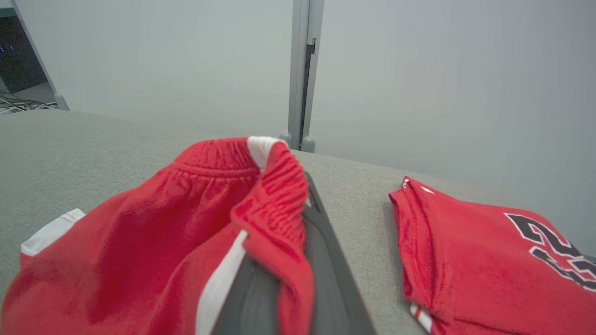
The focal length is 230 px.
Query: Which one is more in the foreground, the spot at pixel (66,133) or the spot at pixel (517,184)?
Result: the spot at pixel (66,133)
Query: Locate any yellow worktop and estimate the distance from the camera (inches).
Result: not in the image
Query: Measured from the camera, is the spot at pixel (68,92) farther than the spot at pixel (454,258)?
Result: yes
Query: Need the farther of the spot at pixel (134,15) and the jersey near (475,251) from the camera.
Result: the spot at pixel (134,15)
